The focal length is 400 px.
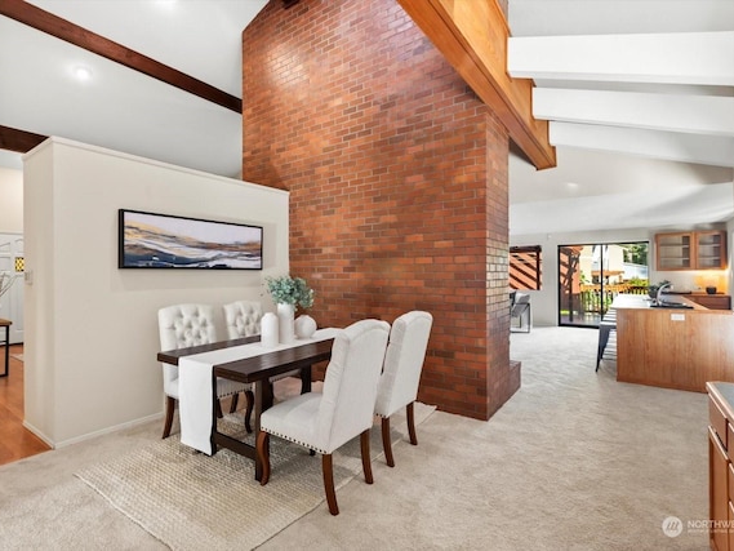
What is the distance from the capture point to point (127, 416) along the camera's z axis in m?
3.05

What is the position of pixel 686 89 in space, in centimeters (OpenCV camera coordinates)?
(286, -167, 371)

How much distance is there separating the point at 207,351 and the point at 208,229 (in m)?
1.37

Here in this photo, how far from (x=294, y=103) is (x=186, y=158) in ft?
11.2

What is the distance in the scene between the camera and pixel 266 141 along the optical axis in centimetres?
487

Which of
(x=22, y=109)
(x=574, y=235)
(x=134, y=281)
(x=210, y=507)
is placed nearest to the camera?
(x=210, y=507)

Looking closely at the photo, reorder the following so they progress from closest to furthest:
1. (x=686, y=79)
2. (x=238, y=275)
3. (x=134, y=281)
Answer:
(x=686, y=79)
(x=134, y=281)
(x=238, y=275)

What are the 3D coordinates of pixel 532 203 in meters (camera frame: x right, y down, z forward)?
(2.60, -1.14, 6.45)

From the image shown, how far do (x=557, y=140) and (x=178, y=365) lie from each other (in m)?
4.20

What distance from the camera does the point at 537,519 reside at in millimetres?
2016

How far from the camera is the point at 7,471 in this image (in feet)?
7.66

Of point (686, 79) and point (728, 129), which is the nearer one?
point (686, 79)

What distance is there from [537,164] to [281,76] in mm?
3219

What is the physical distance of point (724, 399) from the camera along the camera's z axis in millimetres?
1542

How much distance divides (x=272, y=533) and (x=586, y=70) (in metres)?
3.23

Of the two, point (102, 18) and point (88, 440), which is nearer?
point (88, 440)

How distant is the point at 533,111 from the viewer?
3653 millimetres

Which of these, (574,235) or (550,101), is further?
(574,235)

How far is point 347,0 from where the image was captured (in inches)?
166

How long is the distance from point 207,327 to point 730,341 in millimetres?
5095

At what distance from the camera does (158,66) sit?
4.89 meters

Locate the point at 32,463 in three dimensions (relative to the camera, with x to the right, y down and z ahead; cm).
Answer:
(-211, 119, 244)

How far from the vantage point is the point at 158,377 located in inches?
128
